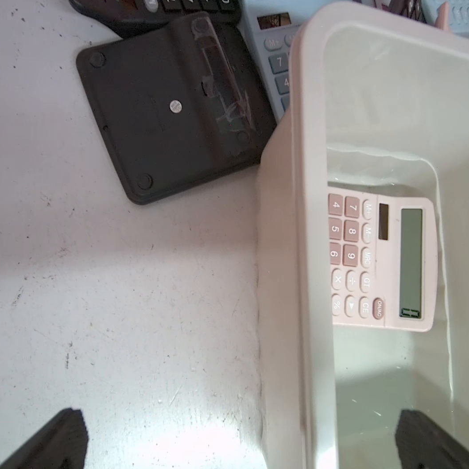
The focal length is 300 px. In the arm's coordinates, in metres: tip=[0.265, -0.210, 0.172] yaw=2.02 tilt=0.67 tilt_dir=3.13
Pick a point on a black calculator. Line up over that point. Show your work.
Black calculator: at (129, 16)
Where the gripper would land: (193, 349)
Gap right in the picture ~ -0.056 m
Gap up in the picture ~ 0.239 m
Picture right, in the arm's axes = (cos(yaw), sin(yaw)) = (cos(2.02), sin(2.02)) = (-0.434, 0.901)
Picture up, in the arm's axes = (-sin(yaw), cos(yaw)) = (-0.901, -0.434)
Move = gap right * picture right + gap up * picture up = -0.056 * (-0.434, 0.901) + 0.239 * (-0.901, -0.434) = (-0.191, -0.154) m
New position = tip + move = (0.265, -0.210) + (-0.191, -0.154) = (0.074, -0.364) m
Length of the move = sqrt((-0.191)**2 + (-0.154)**2) = 0.245 m
Lined up before moving (within 0.02 m)? 0.245 >= 0.02, so no
